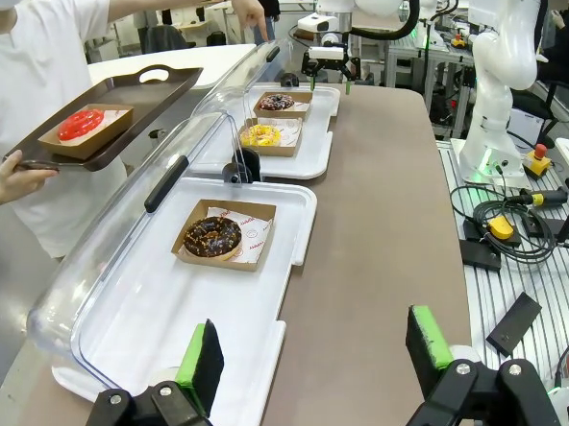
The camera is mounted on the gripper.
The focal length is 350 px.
Judging by eye, pixel (380, 139) is 31.2 inches from the camera.
From the viewpoint of this photo, pixel (432, 146) is 30.1 inches away.
In terms of distance to the camera, between pixel (524, 64) and pixel (219, 242) the larger belongs to pixel (524, 64).
The scene depth at pixel (94, 201) is 28.8 inches.
